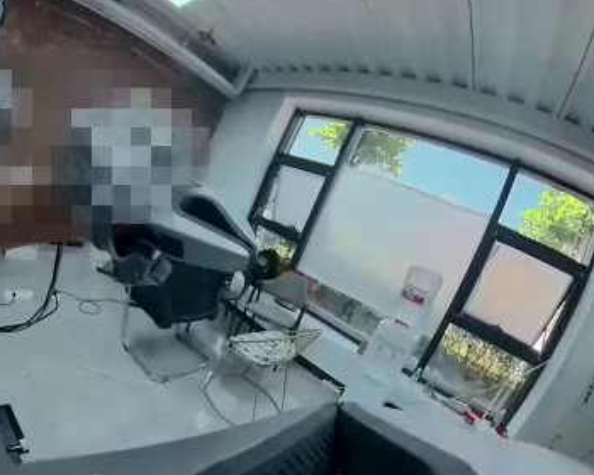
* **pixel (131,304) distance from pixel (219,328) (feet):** 3.1
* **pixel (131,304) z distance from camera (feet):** 7.8
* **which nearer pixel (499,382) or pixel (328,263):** pixel (499,382)
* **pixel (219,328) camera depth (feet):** 8.8
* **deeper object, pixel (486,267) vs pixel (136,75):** pixel (136,75)
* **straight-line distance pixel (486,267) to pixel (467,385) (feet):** 4.0
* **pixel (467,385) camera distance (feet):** 6.4
